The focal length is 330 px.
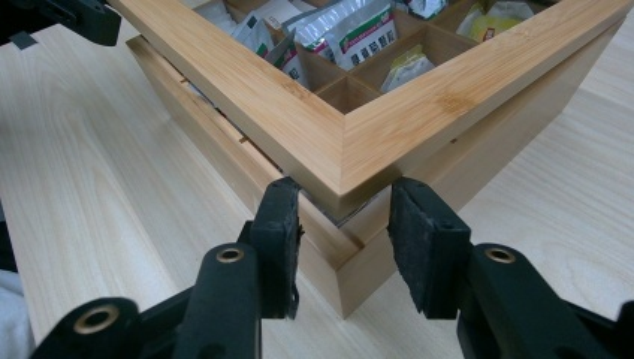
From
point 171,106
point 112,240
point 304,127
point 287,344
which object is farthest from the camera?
point 171,106

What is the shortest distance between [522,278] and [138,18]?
0.605ft

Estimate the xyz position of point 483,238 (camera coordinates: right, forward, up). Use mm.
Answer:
(100, 194, -36)

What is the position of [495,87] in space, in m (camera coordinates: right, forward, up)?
(0.057, 0.103, 0.029)

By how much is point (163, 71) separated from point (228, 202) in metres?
0.095

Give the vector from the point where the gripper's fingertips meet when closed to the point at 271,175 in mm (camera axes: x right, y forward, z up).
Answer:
(-26, 14, 8)

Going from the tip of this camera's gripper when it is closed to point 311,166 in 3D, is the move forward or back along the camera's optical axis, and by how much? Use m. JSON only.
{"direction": "back", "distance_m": 0.031}

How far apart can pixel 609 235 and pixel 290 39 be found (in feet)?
0.726

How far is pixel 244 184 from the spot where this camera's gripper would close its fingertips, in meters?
0.082

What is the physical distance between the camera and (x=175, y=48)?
0.127 meters

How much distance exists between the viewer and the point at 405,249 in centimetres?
8.1

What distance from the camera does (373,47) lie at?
0.681 ft

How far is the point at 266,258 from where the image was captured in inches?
2.63

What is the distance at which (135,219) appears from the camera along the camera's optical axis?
229 mm

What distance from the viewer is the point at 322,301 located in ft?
0.599

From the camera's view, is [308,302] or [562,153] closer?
[308,302]

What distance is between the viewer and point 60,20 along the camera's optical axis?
19.2 cm

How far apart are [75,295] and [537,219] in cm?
28.9

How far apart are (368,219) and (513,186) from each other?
6.09 inches

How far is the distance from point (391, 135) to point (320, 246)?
0.139ft

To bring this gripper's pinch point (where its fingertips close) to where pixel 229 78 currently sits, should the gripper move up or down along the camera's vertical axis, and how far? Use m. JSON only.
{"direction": "up", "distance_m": 0.040}

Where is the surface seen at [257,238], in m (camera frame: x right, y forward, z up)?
(-0.012, 0.065, -0.012)

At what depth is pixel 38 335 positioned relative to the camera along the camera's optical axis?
0.616ft

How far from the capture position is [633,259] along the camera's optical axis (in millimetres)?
179

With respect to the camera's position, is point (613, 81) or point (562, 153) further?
point (613, 81)

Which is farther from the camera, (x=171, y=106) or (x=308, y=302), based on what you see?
(x=171, y=106)

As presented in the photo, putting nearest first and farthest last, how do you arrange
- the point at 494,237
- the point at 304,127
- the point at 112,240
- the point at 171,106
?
the point at 304,127
the point at 494,237
the point at 112,240
the point at 171,106
